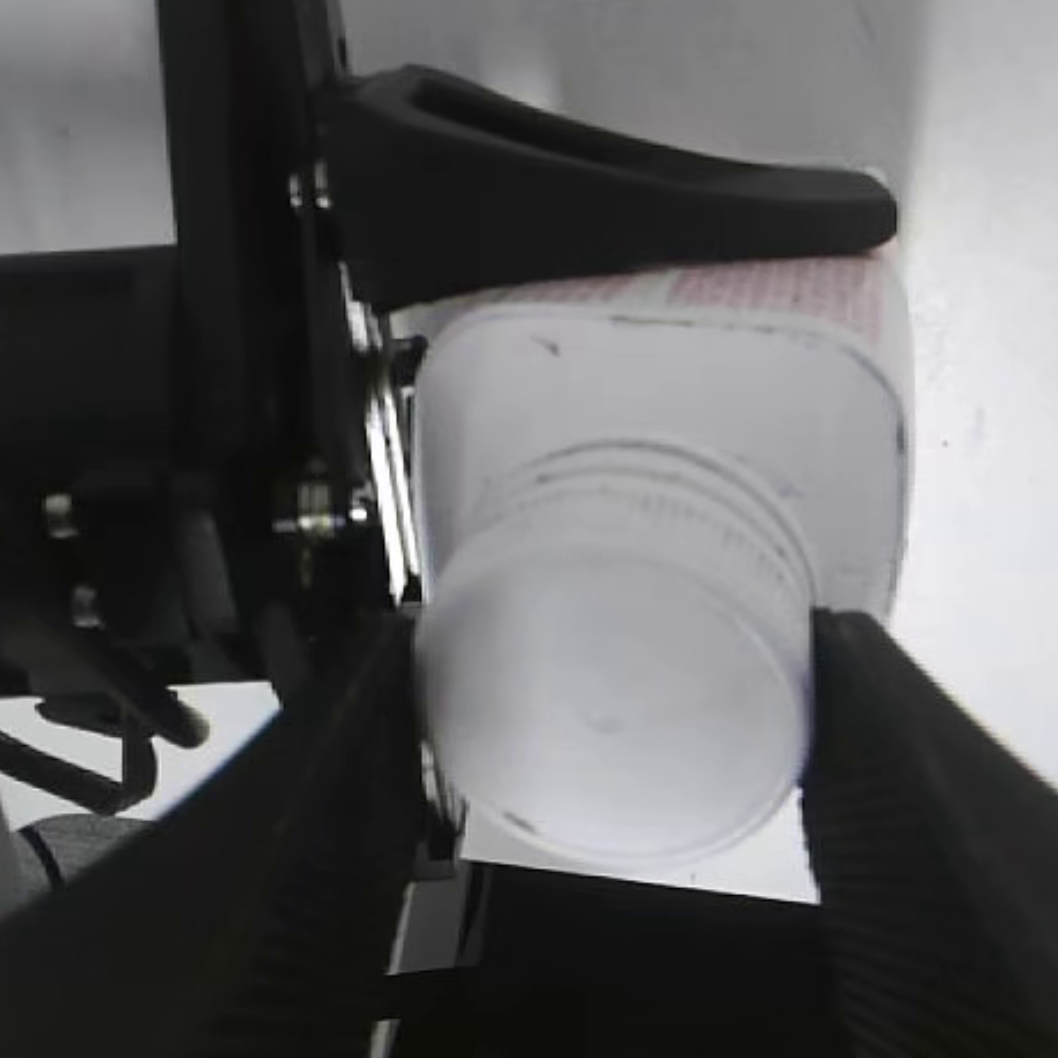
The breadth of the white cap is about 3.6 centimeters.
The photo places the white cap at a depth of 10.0 centimeters.
